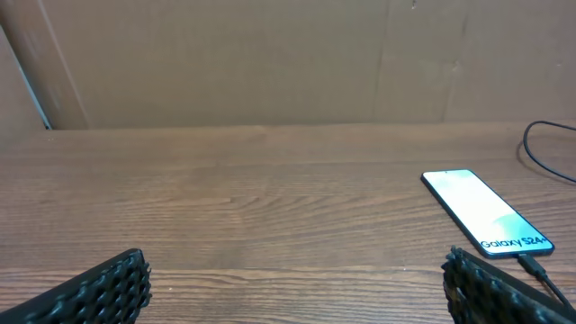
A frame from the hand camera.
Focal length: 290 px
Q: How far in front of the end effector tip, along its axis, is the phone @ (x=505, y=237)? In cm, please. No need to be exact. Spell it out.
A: Eighteen centimetres.
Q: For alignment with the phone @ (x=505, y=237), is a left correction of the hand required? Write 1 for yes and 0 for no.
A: 0
